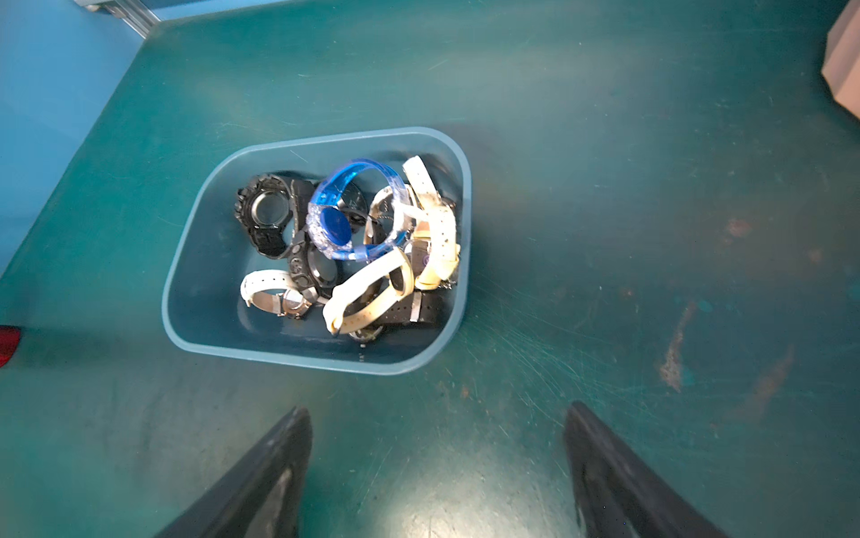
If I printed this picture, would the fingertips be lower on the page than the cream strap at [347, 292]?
yes

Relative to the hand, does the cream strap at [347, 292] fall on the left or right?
left

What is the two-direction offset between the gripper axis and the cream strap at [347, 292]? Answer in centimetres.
5.9 left / 2.7 down

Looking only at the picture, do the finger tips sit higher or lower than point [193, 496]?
higher

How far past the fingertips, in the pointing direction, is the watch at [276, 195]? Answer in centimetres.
21.1

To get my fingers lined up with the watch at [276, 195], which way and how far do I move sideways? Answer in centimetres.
14.3 left

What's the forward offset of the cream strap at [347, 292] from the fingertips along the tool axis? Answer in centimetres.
12.0

